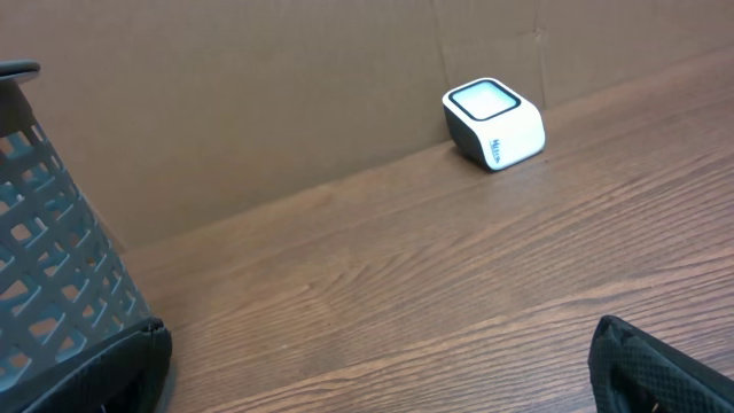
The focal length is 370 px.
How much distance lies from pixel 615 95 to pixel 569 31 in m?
0.119

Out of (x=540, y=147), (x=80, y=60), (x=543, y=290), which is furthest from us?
(x=80, y=60)

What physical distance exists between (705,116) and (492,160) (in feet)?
0.822

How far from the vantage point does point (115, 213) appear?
25.76 inches

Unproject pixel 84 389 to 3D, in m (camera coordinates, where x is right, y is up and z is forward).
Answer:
(-0.051, -0.033, 0.066)

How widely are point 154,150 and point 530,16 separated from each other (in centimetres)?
61.8

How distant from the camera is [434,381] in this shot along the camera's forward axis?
0.866 ft

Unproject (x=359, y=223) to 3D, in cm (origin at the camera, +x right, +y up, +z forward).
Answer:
(-1.2, -2.0, 48.3)

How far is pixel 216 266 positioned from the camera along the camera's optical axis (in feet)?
1.661

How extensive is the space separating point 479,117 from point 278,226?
31.8cm

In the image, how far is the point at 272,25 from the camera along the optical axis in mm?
527

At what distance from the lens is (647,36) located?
56.2 cm

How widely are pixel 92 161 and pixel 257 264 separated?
0.370 m

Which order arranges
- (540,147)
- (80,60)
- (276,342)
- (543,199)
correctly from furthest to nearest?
(80,60) > (540,147) > (543,199) > (276,342)

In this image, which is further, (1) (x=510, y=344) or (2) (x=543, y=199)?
(2) (x=543, y=199)

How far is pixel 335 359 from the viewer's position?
0.309 metres

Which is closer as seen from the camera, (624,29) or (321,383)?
(321,383)

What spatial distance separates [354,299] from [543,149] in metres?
0.322

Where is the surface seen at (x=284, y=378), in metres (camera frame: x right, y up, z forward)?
(-0.070, -0.142, 0.309)

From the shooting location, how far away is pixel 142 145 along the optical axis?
23.58 inches

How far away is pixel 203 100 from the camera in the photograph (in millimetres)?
571

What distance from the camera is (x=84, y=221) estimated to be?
287 mm

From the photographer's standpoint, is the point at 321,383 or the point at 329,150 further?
the point at 329,150
